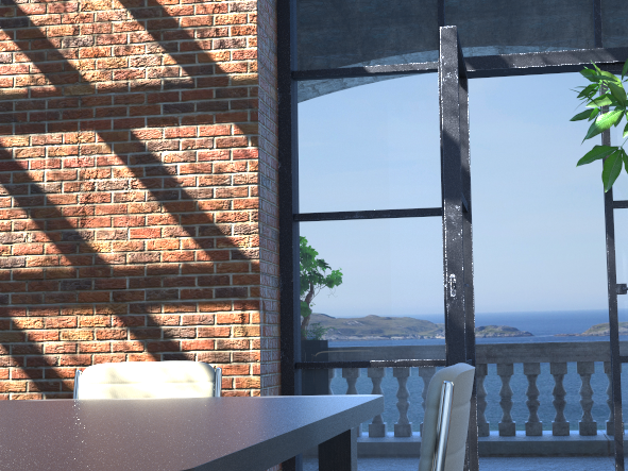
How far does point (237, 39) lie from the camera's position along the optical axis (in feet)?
16.6

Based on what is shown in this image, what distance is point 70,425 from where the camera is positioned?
207cm

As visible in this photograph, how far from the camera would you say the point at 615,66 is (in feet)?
16.5

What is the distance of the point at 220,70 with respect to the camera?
5.06 m

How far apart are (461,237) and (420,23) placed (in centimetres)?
158

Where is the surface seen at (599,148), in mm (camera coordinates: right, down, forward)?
(1490, -456, 4816)

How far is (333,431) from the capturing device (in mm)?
2148

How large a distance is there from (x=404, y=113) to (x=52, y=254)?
2061mm

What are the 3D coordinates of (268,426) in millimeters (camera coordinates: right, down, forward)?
(-91, 384, 1895)

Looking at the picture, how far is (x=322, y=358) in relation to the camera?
5.26 metres

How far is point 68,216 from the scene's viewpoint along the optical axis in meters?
5.17

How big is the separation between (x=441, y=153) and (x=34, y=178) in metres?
2.20

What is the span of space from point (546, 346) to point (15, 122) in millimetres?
4925

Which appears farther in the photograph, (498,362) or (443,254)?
(498,362)

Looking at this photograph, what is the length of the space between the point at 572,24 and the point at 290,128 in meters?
1.67

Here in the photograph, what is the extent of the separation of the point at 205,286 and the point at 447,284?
1.34 metres

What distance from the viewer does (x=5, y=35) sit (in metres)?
5.37

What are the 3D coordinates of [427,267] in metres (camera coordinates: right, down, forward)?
(0.63, 0.18, 5.18)

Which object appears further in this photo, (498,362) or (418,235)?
(498,362)

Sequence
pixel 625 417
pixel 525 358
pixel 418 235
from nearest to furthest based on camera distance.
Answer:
pixel 625 417 → pixel 418 235 → pixel 525 358

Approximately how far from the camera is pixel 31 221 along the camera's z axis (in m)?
5.21

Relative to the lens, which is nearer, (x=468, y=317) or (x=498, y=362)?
(x=468, y=317)

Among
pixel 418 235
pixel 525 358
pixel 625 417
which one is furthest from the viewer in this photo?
pixel 525 358
